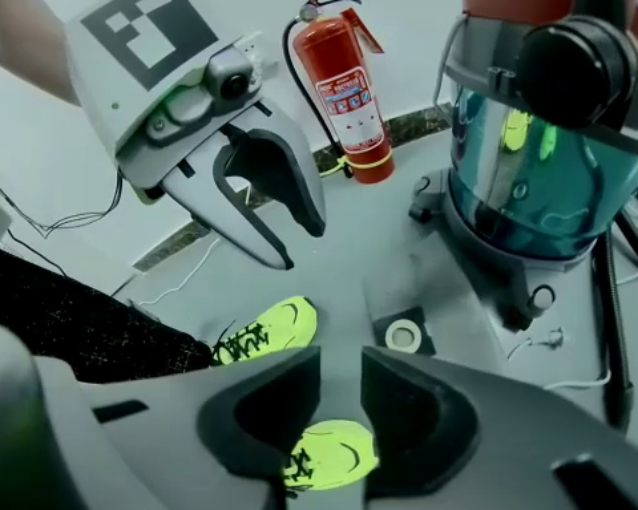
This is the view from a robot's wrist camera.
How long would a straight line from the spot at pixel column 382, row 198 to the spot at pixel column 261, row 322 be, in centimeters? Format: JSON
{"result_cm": 42.8}
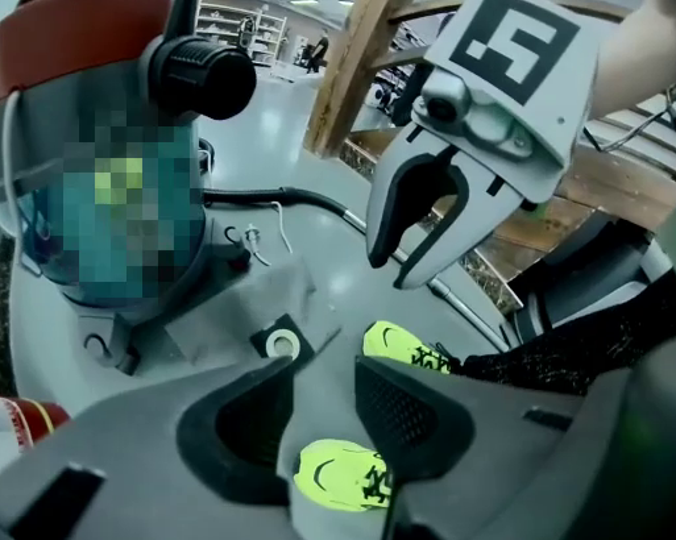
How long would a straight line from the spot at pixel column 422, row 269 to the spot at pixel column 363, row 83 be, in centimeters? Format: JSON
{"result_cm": 94.2}
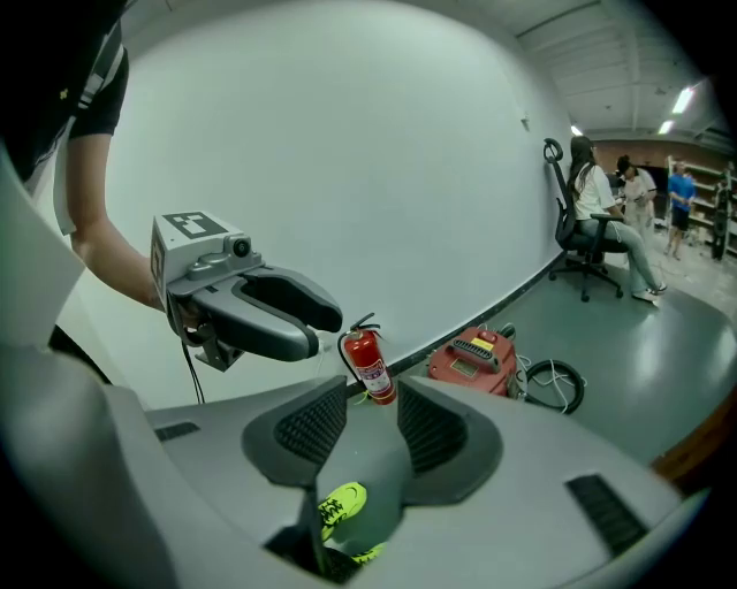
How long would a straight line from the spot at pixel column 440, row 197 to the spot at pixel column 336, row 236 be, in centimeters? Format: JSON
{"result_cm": 48.5}
